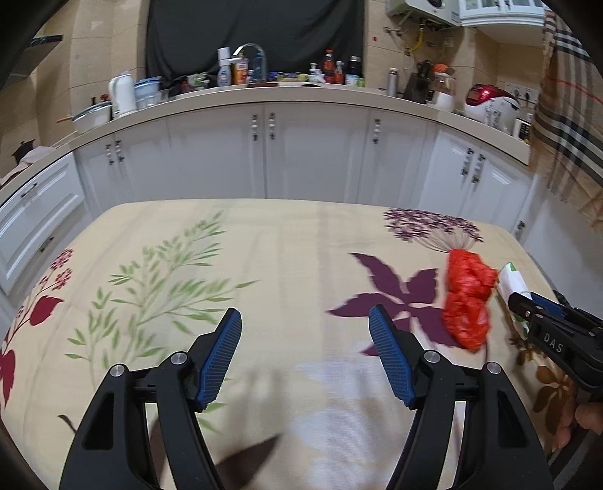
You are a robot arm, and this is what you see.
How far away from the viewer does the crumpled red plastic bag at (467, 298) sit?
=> 0.162 meters
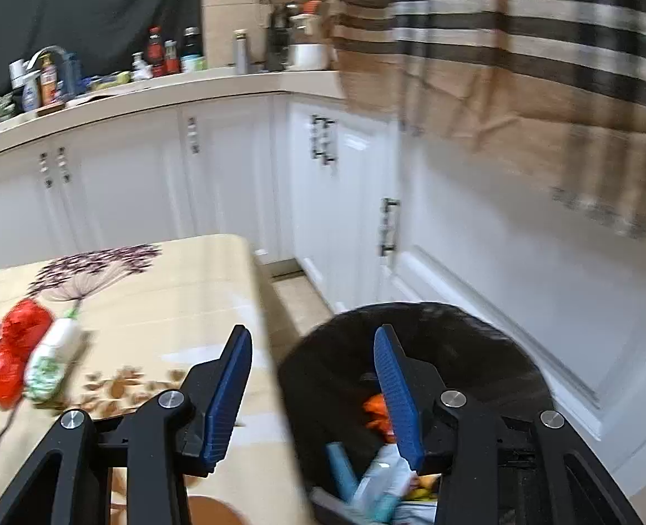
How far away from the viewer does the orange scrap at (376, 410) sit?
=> 0.353 meters
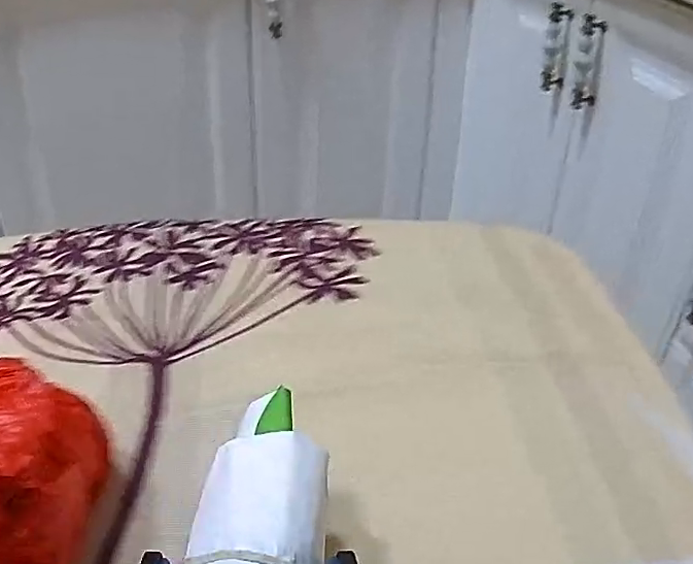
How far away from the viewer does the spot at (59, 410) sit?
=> 0.132 meters
